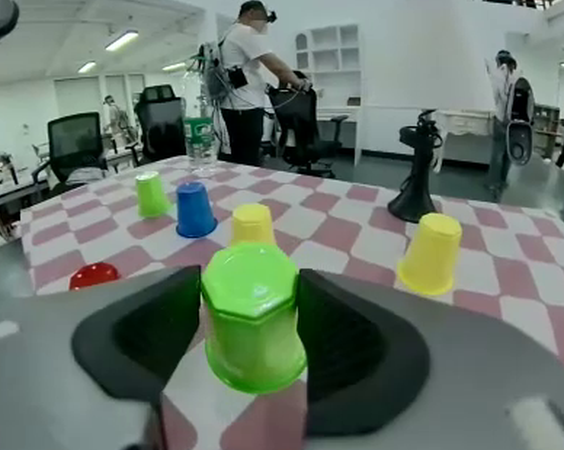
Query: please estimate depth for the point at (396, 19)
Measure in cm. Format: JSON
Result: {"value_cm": 174.1}
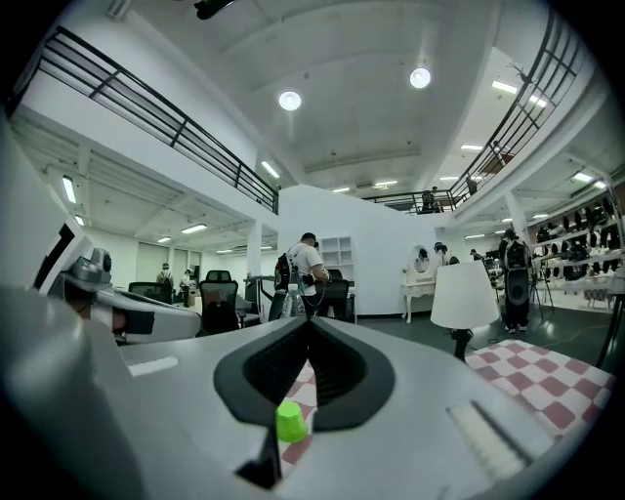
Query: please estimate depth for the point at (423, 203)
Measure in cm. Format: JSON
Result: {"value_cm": 399.9}
